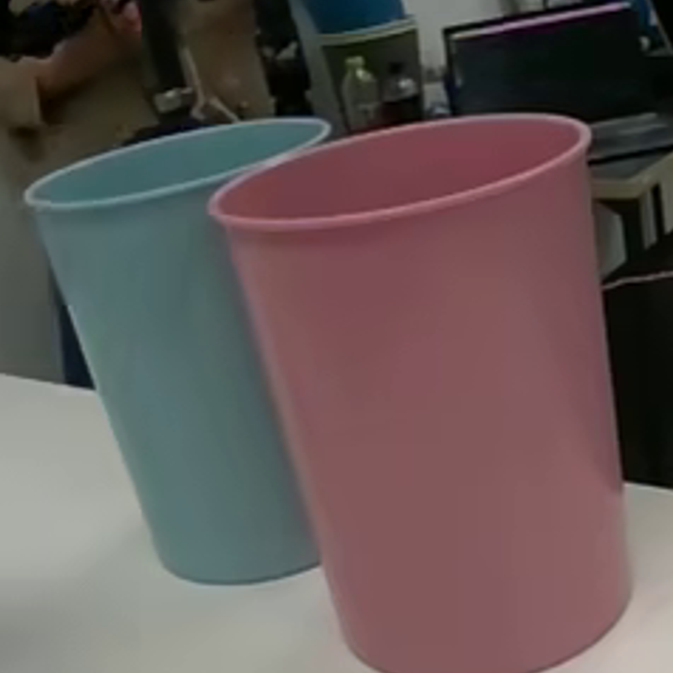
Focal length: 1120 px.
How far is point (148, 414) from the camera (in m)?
0.568
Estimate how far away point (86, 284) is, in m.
0.539
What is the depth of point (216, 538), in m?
0.598
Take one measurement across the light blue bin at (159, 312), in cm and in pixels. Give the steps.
Physical size ≈ 23.8 cm
Opposite edges: (166, 562), (177, 135)
Apparent size = √((177 − 166)² + (562 − 135)²) = 427 px
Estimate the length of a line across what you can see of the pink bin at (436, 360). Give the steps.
Physical size ≈ 14.0 cm
Opposite edges: (282, 420), (608, 388)
Apparent size = √((608 − 282)² + (420 − 388)²) = 328 px
